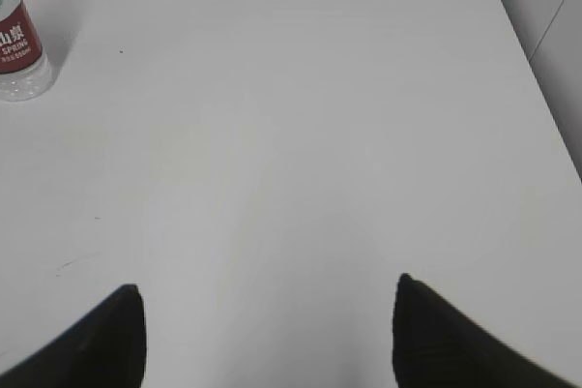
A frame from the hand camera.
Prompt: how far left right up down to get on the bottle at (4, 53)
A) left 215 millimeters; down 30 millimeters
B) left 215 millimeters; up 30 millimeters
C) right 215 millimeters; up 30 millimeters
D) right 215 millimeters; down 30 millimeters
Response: B)

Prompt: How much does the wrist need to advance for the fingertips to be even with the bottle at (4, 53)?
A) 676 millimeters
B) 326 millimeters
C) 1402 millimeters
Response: B)

